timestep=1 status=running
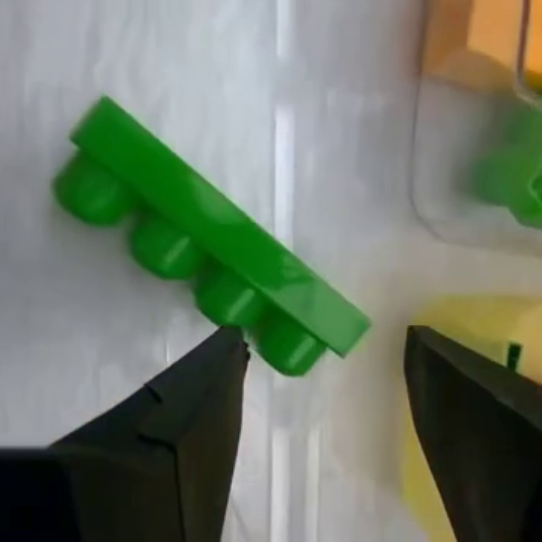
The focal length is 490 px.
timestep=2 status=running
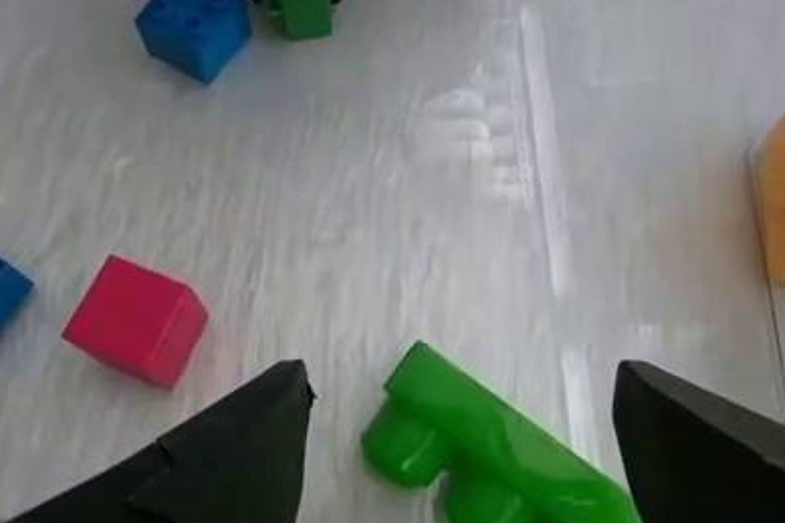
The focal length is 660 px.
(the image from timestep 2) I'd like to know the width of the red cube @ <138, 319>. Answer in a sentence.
For the red cube @ <138, 319>, the width is 3.8 cm.

